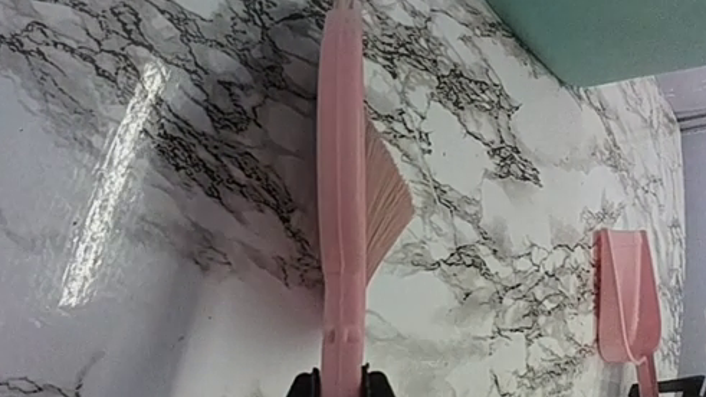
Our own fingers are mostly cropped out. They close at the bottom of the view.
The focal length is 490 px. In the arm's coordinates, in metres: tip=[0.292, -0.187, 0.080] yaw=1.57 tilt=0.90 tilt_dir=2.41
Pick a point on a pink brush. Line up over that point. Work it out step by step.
Pink brush: at (342, 145)
Going straight down, the gripper lands at: (197, 335)
Error right in the image ≈ 0.005 m
Error up in the image ≈ 0.055 m
Image right, in the arm's axes = (cos(yaw), sin(yaw)) = (cos(1.57), sin(1.57)) = (0.001, 1.000)
Image up, in the arm's axes = (-sin(yaw), cos(yaw)) = (-1.000, 0.001)
Move = error right · image right + error up · image up = 0.005 · (0.001, 1.000) + 0.055 · (-1.000, 0.001) = (-0.055, 0.005) m
New position = tip + move = (0.292, -0.187) + (-0.055, 0.005) = (0.237, -0.182) m
Distance to move = √((-0.055)² + 0.005²) = 0.055 m
Lined up already (within 0.02 m)? 0.055 ≥ 0.02, so no
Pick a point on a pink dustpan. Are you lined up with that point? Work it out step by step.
Pink dustpan: at (620, 308)
Going straight down, the gripper lands at: (197, 335)
Error right in the image ≈ 0.352 m
Error up in the image ≈ -0.040 m (measured in the arm's xy plane; from this camera angle, the point appears above the landing spot)
Image right, in the arm's axes = (cos(yaw), sin(yaw)) = (cos(1.57), sin(1.57)) = (0.001, 1.000)
Image up, in the arm's axes = (-sin(yaw), cos(yaw)) = (-1.000, 0.001)
Move = error right · image right + error up · image up = 0.352 · (0.001, 1.000) + (-0.040) · (-1.000, 0.001) = (0.040, 0.352) m
New position = tip + move = (0.292, -0.187) + (0.040, 0.352) = (0.332, 0.165) m
Distance to move = √(0.040² + 0.352²) = 0.354 m
Lined up (within 0.02 m)? 0.354 ≥ 0.02, so no
